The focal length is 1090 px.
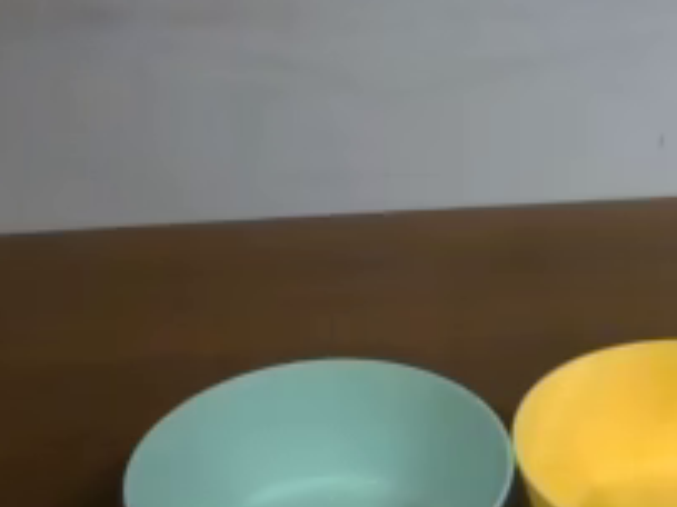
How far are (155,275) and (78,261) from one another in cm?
5.3

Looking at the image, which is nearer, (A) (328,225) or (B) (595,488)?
(B) (595,488)

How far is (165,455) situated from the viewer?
34.8 centimetres

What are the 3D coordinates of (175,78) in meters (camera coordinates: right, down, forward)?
(-0.087, -0.092, 0.603)

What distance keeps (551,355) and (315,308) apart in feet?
0.401

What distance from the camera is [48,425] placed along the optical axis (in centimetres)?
45.2

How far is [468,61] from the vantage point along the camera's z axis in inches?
23.24

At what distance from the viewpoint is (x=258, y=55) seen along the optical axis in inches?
23.45

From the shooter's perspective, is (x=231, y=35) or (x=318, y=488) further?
(x=231, y=35)

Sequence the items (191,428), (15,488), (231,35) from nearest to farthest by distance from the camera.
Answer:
(191,428) < (15,488) < (231,35)

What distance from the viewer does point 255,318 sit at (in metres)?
0.523

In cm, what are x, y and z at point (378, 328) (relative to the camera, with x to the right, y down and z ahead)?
(1.9, 3.6, 50.2)

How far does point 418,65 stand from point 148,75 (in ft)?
0.476

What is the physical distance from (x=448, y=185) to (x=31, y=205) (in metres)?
0.239

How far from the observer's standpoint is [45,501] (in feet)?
1.328

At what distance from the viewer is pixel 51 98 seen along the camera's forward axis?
61.2 cm

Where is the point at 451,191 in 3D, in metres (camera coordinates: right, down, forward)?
(0.064, -0.034, 0.620)

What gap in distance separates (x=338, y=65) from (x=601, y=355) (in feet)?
0.906

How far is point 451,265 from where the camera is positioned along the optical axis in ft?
1.833

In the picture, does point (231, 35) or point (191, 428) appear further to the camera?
point (231, 35)

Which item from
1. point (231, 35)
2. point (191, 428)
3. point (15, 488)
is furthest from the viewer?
point (231, 35)

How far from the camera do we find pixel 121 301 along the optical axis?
1.807 feet

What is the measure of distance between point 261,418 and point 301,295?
168 mm
